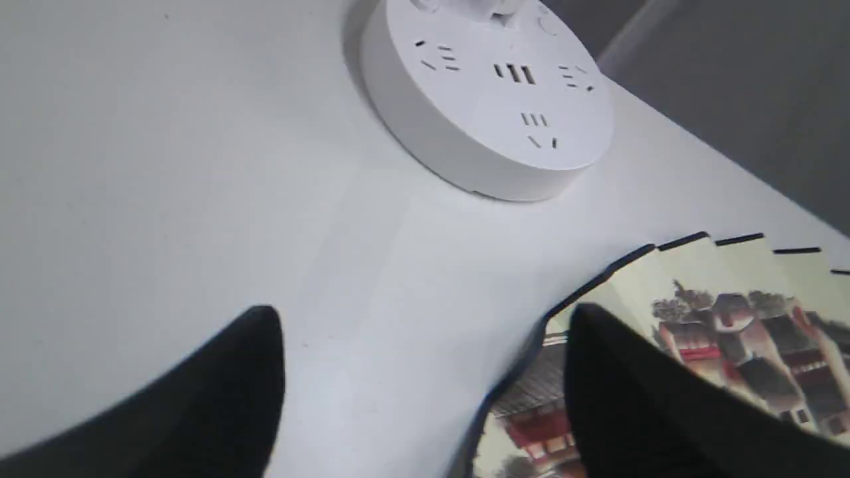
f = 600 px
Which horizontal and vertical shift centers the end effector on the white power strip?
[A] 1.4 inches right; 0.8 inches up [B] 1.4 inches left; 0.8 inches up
[A]
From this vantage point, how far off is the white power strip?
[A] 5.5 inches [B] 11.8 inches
[B]
